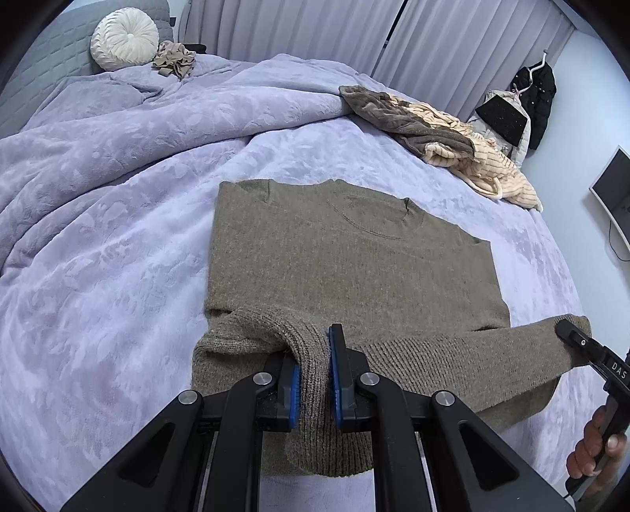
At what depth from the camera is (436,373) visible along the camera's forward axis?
0.436 feet

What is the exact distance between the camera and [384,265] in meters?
0.284

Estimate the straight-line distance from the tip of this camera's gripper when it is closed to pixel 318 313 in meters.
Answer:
0.088

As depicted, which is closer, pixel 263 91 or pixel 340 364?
pixel 340 364

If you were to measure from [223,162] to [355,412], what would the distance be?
385 mm

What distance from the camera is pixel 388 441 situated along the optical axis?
0.052 meters

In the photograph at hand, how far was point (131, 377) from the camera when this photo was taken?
5.78 inches

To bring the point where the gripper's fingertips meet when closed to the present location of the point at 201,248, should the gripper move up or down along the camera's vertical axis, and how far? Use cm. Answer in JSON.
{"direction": "up", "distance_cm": 5.7}

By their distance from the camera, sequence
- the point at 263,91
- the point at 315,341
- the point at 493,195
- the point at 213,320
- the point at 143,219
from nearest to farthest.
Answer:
the point at 315,341
the point at 213,320
the point at 143,219
the point at 263,91
the point at 493,195

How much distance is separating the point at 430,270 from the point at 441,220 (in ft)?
0.435

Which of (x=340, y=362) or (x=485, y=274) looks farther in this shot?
(x=485, y=274)

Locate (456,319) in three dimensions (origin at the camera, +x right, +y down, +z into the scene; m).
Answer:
(0.171, 0.062, 0.257)

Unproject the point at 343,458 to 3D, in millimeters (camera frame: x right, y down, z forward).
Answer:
(11, 81, 81)

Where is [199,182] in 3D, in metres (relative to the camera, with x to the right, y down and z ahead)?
(-0.166, -0.122, 0.300)

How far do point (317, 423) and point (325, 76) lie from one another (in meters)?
1.091

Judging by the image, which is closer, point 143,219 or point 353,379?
point 353,379

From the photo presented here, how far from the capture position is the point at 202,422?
6.2cm

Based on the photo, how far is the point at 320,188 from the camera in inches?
13.42

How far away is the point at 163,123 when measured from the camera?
0.863ft

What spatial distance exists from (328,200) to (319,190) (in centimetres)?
2.3

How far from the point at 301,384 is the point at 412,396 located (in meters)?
0.043

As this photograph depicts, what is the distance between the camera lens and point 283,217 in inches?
11.10

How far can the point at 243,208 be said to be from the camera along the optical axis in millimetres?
264

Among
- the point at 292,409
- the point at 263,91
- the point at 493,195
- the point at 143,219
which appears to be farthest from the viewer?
the point at 493,195

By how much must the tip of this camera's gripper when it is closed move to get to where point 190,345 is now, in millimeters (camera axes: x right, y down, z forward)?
(-110, 32, 54)

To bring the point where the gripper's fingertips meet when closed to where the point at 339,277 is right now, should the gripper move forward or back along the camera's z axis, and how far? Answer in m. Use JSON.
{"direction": "forward", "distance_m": 0.124}

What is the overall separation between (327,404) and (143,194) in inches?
12.57
